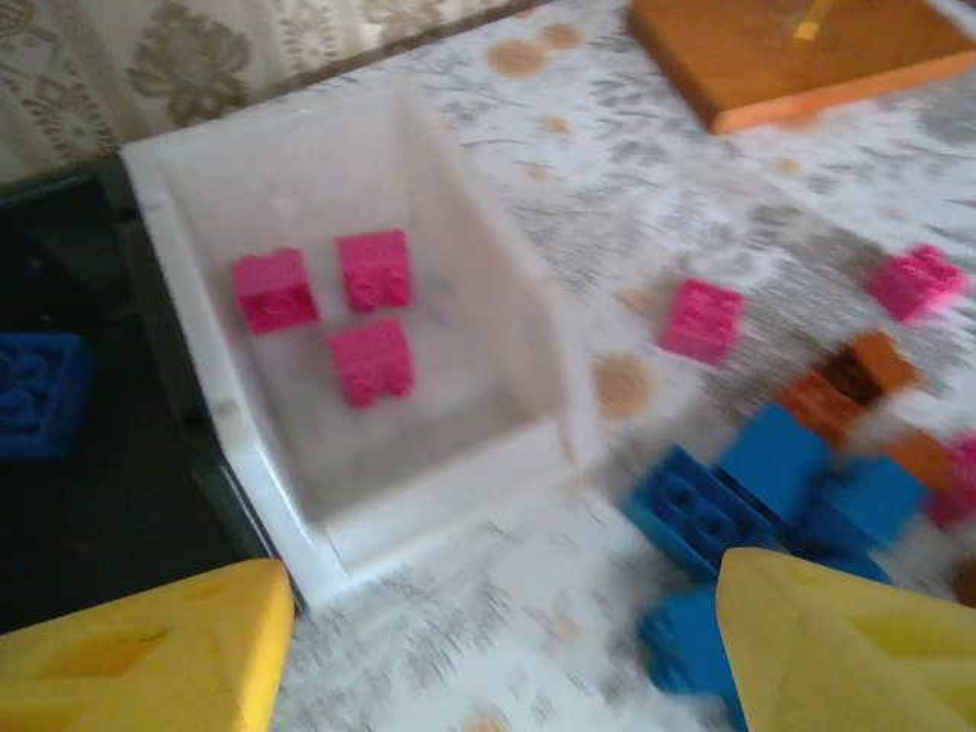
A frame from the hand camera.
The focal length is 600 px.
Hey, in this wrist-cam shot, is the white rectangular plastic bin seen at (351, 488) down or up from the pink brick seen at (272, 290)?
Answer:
Down
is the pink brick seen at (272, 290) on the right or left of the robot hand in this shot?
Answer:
Left
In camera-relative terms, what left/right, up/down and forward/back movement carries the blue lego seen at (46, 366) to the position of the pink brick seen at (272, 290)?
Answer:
8.9 centimeters right / 3.3 centimeters up / 1.2 centimeters forward
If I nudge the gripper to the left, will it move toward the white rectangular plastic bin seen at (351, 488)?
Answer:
Yes
